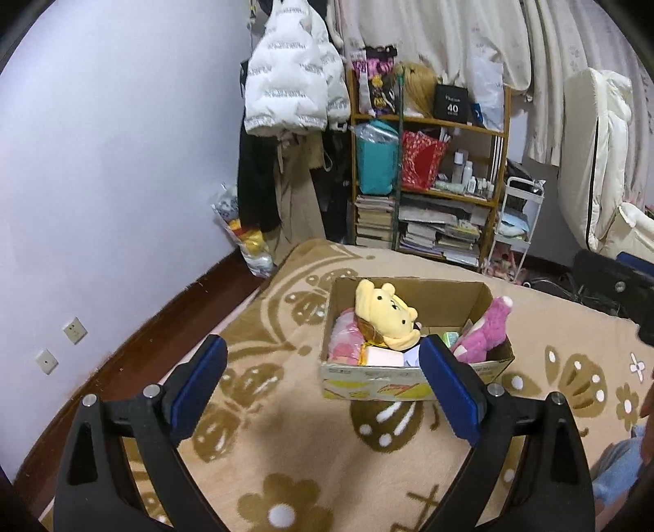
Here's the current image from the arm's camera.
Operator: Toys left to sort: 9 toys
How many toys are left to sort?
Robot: 9 toys
Operator: Checking: how far is the white cart at pixel column 515, row 221 from my camera right now (mm)? Roughly is fine. Number only.
Robot: 912
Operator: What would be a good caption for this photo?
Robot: A robot gripper reaches toward a box of soft toys on a bed with a patterned blanket.
Operator: What's the depth of the beige patterned blanket at pixel column 307, row 450 in this frame (mm)? Roughly is fine. Number only.
Robot: 264
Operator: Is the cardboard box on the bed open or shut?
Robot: The cardboard box is open.
Operator: depth from camera for the cardboard box at pixel column 413, row 387
Use mm. Roughly is fine. Number only.
Robot: 275
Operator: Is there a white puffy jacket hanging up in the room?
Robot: Yes, a white puffy jacket is hanging near the shelves.
